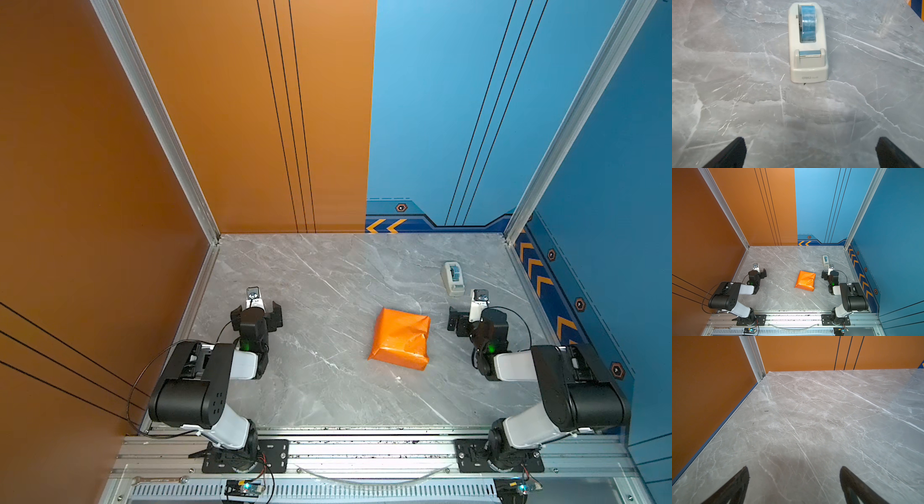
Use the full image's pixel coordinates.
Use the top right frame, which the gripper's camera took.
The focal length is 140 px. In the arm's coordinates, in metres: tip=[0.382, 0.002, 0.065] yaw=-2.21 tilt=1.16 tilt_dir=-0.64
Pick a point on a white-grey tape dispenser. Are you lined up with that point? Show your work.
White-grey tape dispenser: pixel (808, 43)
Going straight down, the gripper lands at: (808, 157)
Offset right in the image ≈ 0.000 m
Offset up in the image ≈ 0.119 m
Image right, in the arm's axes = (cos(yaw), sin(yaw)) = (cos(-2.21), sin(-2.21)) = (-0.597, -0.803)
Image up, in the arm's axes = (-sin(yaw), cos(yaw)) = (0.803, -0.597)
Move = offset right × image right + offset up × image up = 0.000 × (-0.597, -0.803) + 0.119 × (0.803, -0.597) = (0.096, -0.071) m
New position = tip + move = (0.382, 0.002) + (0.096, -0.071) = (0.478, -0.069) m
Length of the move = √(0.096² + (-0.071)²) = 0.119 m
Lined up (within 0.02 m)? 0.119 ≥ 0.02, so no
